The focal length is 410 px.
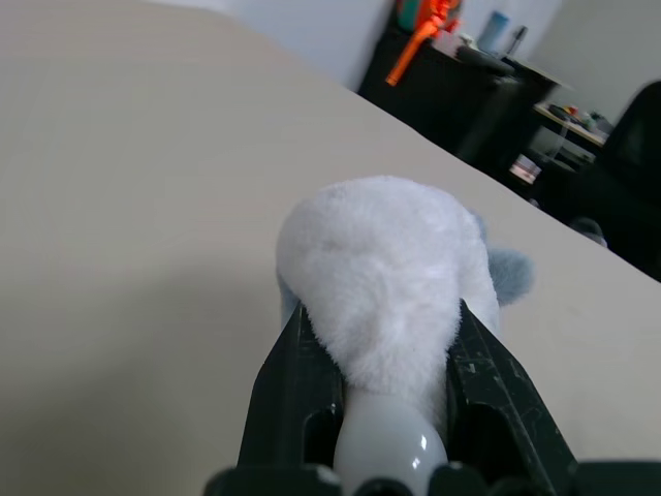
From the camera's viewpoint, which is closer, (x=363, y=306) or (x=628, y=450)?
(x=363, y=306)

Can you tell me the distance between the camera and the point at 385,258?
0.231ft

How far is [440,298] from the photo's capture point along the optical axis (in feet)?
0.23

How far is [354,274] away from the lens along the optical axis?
0.07 meters

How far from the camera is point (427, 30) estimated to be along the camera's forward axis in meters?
0.99

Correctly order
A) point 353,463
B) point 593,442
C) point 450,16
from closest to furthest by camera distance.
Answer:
1. point 353,463
2. point 593,442
3. point 450,16

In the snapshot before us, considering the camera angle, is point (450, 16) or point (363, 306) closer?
point (363, 306)

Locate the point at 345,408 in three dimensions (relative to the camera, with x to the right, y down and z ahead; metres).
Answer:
(0.002, 0.024, 0.061)

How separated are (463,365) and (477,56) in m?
1.04

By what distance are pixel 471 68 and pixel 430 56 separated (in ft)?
0.38

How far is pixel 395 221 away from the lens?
0.249 feet

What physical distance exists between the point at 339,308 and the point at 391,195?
0.089ft

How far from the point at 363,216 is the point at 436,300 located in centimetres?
2.0

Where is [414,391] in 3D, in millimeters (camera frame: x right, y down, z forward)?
(13, 21, 62)

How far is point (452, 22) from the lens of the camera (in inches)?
40.12

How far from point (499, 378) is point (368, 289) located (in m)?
0.03

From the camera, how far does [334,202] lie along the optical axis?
0.08 m

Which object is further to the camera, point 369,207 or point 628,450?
point 628,450

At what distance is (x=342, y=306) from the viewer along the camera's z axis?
0.223 feet

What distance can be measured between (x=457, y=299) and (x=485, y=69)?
1027 millimetres

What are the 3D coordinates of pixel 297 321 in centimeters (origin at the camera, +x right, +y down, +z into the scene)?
(-0.6, 1.3, 7.3)

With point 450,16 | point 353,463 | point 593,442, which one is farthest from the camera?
point 450,16

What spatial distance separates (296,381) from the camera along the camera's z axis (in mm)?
62
